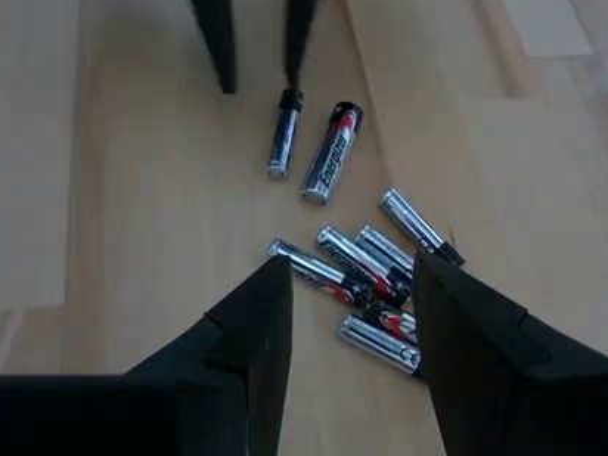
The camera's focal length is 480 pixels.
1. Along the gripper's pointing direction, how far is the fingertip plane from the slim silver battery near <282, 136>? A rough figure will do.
approx. 112 millimeters
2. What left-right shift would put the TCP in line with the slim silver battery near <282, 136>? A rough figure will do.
17 millimeters to the left
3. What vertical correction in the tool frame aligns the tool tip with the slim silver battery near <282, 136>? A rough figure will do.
4 millimeters up
